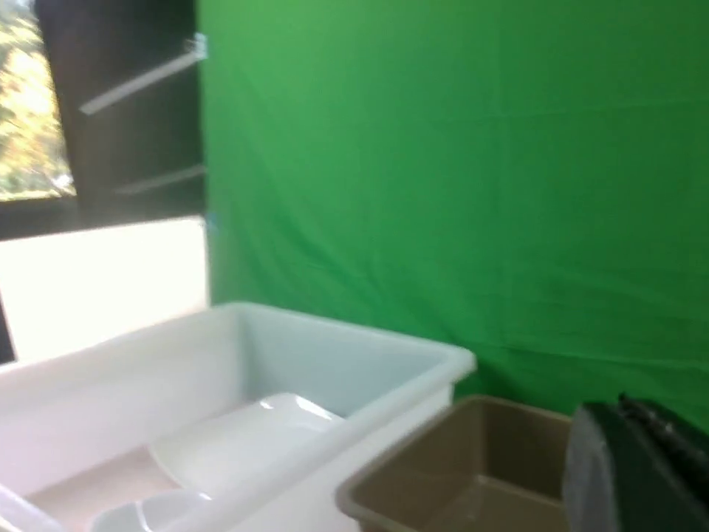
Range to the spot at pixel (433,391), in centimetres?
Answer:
around 68.9 centimetres
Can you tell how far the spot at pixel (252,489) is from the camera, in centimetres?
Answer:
around 48.7 centimetres
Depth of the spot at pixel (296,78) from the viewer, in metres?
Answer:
around 0.889 metres
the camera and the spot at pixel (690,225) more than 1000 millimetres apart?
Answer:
no
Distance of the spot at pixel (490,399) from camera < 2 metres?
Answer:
yes
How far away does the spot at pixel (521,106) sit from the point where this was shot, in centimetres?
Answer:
around 70.0 centimetres
